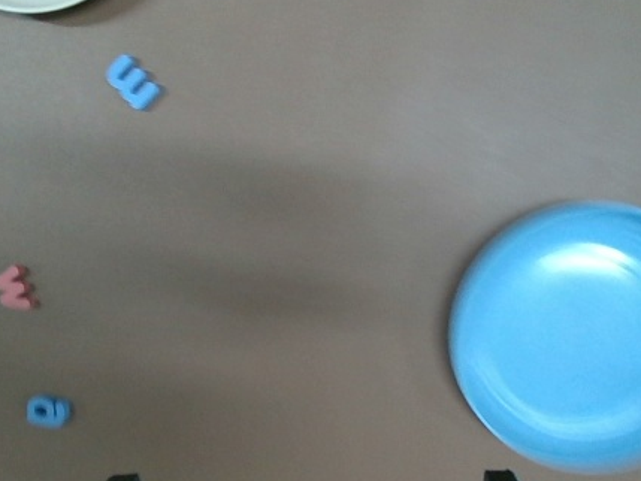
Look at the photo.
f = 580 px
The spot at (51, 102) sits 455mm from the camera.
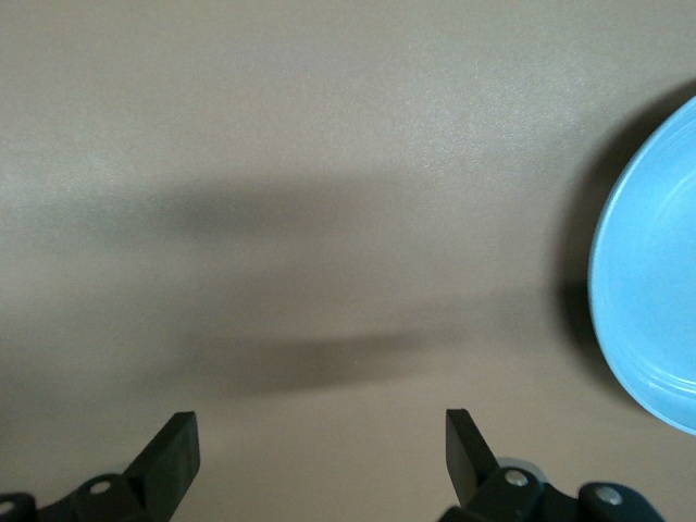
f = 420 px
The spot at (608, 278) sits 216mm from the camera.
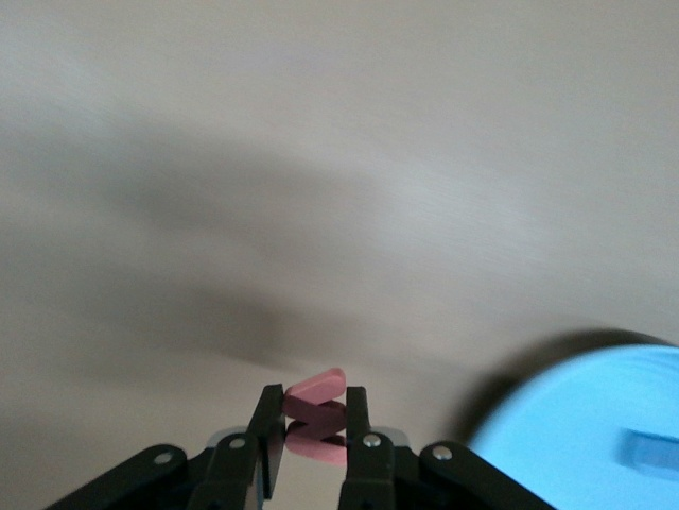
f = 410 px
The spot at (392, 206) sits 222mm from the camera.
